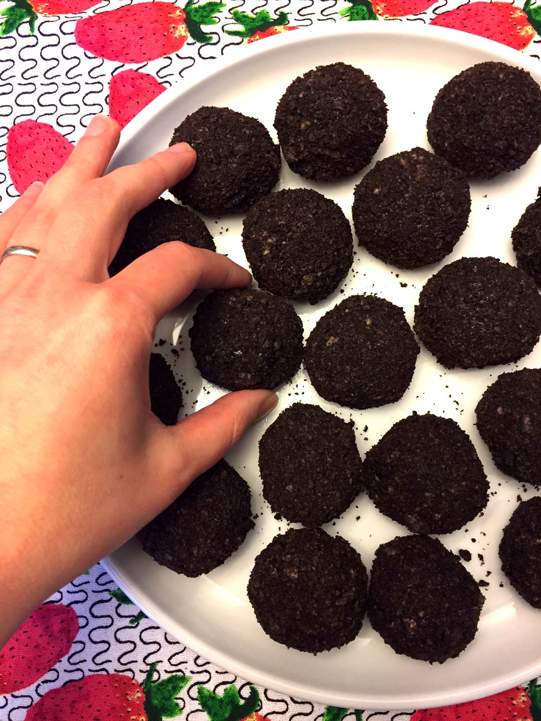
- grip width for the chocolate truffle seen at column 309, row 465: 35 mm
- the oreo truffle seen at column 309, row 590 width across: 42 mm
